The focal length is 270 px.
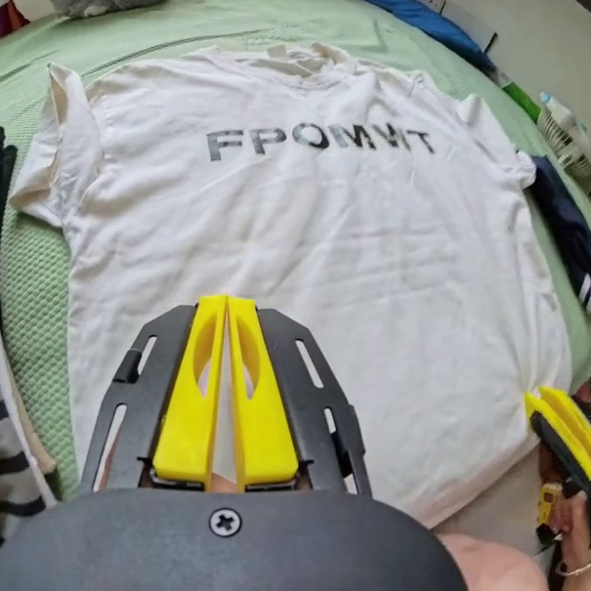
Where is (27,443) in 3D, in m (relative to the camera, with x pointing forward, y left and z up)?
(0.117, 0.193, -0.111)

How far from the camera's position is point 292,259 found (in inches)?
9.66

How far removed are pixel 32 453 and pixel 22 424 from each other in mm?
25

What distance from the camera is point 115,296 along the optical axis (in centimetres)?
19.7

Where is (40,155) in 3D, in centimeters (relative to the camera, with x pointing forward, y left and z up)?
(19.5, 27.5, 17.0)

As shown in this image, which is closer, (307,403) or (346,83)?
(307,403)

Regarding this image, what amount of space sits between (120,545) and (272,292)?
20.7 centimetres

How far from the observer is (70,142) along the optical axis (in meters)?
0.207

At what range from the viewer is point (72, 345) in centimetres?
17.5

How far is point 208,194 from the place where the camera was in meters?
0.248

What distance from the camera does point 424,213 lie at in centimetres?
29.9

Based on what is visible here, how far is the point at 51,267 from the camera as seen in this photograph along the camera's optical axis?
0.611ft

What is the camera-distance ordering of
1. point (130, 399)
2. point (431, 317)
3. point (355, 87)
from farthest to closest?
1. point (355, 87)
2. point (431, 317)
3. point (130, 399)

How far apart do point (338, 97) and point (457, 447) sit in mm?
463

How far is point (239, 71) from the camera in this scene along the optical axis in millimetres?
335

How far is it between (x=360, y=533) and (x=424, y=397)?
21.4cm

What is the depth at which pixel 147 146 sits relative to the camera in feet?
0.827

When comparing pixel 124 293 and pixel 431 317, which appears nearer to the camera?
pixel 124 293

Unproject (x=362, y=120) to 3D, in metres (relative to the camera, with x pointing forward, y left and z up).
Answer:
(0.340, -0.104, 0.240)

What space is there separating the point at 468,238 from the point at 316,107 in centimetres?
25.6

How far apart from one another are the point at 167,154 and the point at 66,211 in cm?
12.4

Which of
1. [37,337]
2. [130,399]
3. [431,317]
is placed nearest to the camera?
[130,399]

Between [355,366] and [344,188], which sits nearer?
[355,366]
